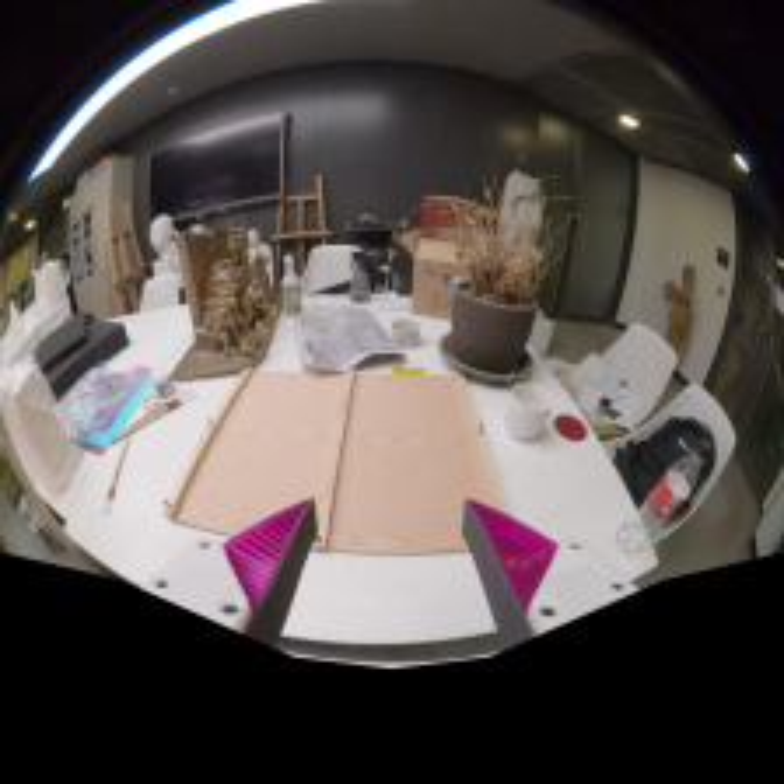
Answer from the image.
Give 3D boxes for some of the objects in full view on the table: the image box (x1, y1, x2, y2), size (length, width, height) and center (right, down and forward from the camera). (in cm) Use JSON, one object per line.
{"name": "wooden board", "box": [168, 371, 504, 556], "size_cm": [55.3, 43.4, 1.9], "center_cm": [-10.2, 9.1, 56.1]}

